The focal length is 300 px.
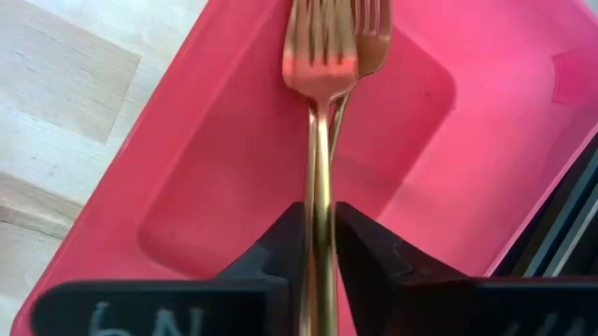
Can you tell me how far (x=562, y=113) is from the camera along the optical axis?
0.176m

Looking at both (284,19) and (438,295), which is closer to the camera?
(438,295)

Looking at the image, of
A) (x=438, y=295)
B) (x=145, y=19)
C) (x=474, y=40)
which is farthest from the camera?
(x=474, y=40)

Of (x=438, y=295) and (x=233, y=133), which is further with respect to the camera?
(x=233, y=133)

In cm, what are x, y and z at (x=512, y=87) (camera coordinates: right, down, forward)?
(12.4, -4.6, 17.3)

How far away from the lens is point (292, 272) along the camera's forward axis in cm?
6.0

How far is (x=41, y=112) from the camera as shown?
13.6cm

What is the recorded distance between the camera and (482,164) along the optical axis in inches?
7.04

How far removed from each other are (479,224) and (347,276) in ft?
0.448

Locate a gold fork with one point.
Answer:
[318,139]

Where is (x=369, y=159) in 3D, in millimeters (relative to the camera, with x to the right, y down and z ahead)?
(40, -4, 166)

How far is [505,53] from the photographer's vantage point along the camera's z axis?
167 millimetres

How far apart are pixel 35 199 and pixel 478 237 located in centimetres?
24.3

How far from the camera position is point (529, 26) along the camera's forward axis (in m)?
0.163

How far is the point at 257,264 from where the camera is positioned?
0.206ft

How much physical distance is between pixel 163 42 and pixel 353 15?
86 millimetres

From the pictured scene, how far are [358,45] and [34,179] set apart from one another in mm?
160

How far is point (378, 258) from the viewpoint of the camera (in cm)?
6.8
